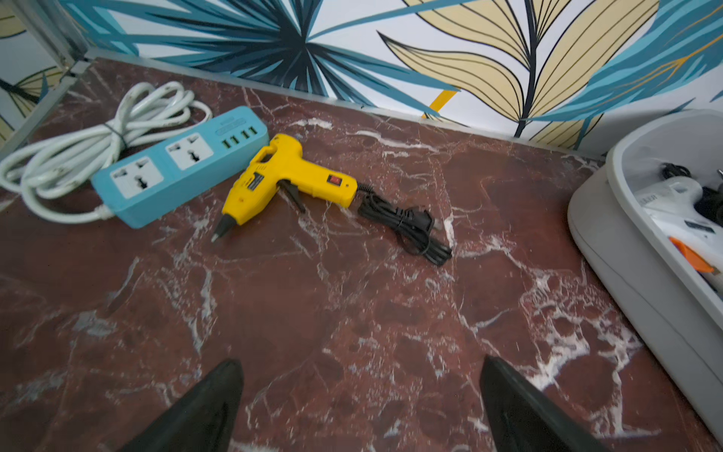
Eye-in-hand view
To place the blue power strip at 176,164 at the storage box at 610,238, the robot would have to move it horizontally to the right in the image.
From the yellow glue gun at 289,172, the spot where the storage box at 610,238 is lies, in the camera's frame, 35 cm right, 7 cm down and 0 cm forward.
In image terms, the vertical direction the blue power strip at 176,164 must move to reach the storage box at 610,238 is down.
